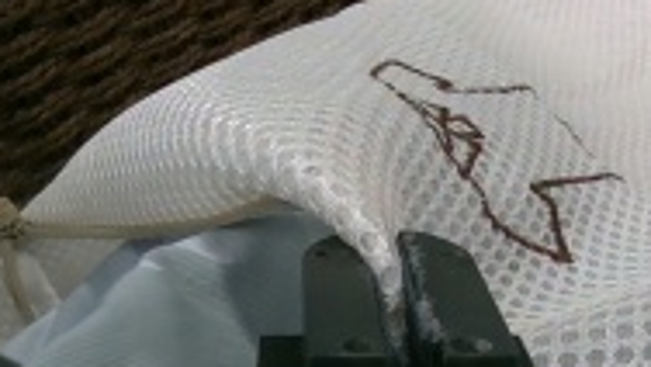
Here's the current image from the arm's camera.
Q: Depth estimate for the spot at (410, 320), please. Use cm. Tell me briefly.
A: That's 9.3cm.
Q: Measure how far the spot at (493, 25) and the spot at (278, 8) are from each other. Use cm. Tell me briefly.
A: Roughly 8.9cm in a straight line.
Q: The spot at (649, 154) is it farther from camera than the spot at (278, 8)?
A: No.
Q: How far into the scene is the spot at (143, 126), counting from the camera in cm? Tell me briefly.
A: Somewhere near 17.2cm.
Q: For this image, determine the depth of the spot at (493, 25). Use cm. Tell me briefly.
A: The depth is 31.7cm.
